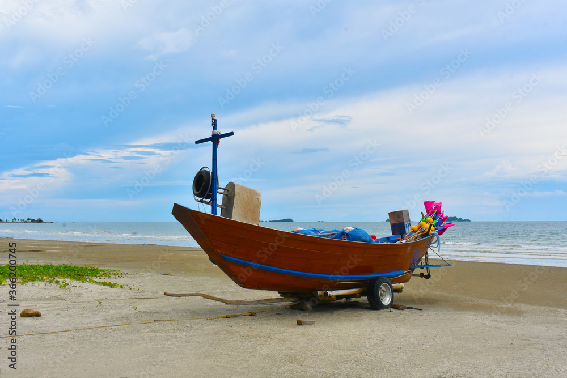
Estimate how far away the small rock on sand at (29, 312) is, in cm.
636.3
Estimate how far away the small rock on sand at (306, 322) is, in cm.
614.5
